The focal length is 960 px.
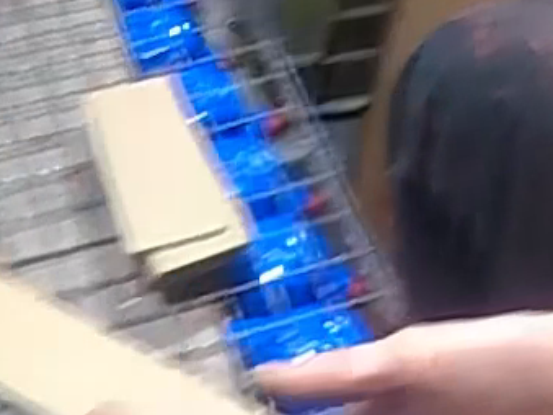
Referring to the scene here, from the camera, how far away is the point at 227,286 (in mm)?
695

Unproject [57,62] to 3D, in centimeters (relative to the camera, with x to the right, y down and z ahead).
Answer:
(-18.4, -12.2, 78.7)

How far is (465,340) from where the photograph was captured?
0.366m

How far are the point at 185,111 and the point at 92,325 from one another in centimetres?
19.1

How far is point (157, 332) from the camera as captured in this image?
668 millimetres

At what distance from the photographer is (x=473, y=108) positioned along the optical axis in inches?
17.83

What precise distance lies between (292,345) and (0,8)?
0.391 m

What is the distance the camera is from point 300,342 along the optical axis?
672 mm

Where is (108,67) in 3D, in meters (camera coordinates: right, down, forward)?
(-0.141, -0.117, 0.786)

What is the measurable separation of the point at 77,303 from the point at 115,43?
0.239m

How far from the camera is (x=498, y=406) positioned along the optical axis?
361 mm

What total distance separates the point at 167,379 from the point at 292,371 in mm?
297

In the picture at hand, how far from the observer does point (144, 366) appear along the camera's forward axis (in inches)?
25.55

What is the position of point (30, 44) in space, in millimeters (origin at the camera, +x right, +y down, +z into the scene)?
(-211, -139, 795)

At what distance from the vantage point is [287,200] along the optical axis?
748 millimetres

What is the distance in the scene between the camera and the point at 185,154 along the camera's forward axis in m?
0.731

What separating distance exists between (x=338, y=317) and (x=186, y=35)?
29.0cm

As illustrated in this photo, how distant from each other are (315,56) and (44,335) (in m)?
0.421
